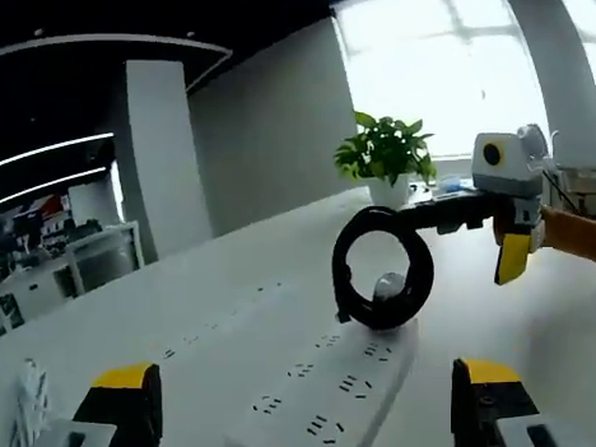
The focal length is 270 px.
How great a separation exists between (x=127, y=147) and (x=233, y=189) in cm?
149.5

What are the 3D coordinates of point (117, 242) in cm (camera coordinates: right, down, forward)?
(-94.0, 8.3, 118.0)

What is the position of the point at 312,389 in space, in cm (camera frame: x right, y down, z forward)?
(1.1, 12.4, 17.5)

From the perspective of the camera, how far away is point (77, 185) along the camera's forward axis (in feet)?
14.241

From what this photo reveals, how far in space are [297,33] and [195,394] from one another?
2997 millimetres

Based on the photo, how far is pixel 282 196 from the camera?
2979 mm

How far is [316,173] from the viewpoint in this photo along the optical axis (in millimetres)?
2652

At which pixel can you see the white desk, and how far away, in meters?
(199,330), 0.353 meters

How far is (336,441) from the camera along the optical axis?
131 mm

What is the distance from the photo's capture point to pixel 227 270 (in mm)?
608

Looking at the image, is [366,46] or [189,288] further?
[366,46]

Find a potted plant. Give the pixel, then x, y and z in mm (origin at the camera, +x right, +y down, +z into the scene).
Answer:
(387, 157), at (291, -219, 830)

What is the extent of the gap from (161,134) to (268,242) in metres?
2.202

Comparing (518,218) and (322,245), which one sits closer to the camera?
(518,218)

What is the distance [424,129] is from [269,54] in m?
1.822

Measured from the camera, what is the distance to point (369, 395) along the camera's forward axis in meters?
0.166

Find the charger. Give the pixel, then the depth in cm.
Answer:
(387,288), 22.4 cm

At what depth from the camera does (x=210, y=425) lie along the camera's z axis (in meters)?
0.177

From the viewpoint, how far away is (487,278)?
0.326m

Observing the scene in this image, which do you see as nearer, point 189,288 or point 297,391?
point 297,391
